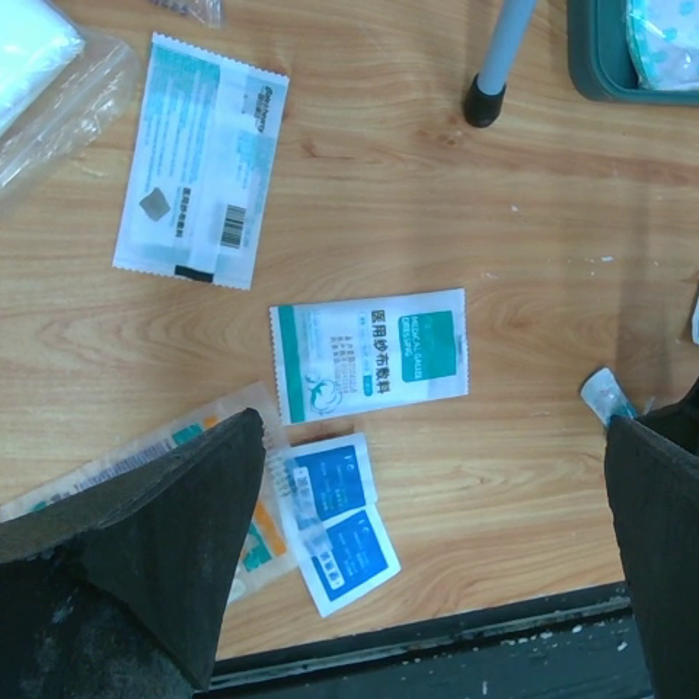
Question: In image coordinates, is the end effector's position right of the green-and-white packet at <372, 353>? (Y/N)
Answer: Y

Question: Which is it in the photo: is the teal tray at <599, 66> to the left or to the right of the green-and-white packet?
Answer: Right

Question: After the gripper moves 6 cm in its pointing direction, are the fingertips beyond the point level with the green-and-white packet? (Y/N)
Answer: N

